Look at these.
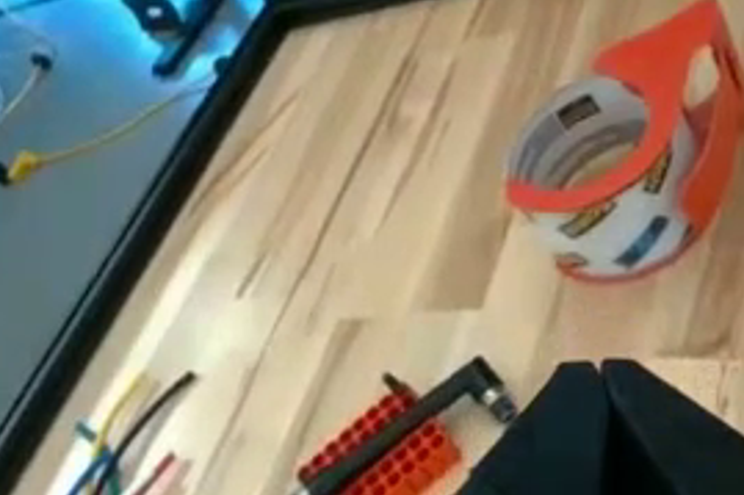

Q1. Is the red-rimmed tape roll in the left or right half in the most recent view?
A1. Right.

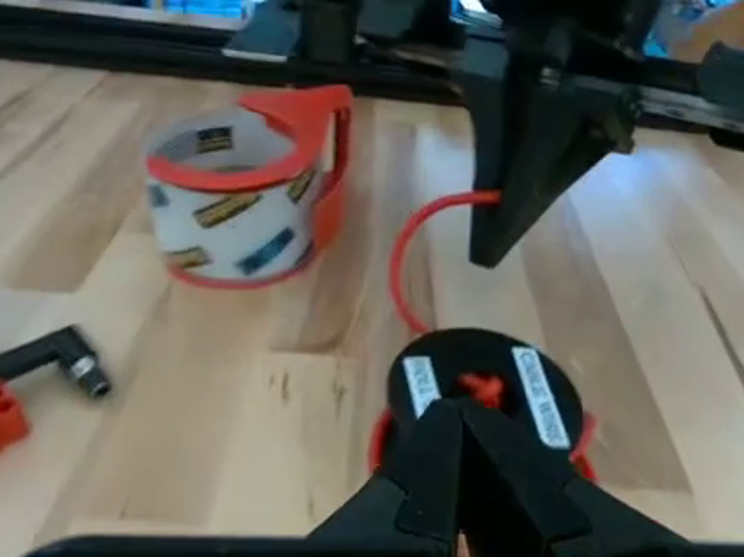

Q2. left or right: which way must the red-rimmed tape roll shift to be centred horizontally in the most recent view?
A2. Right.

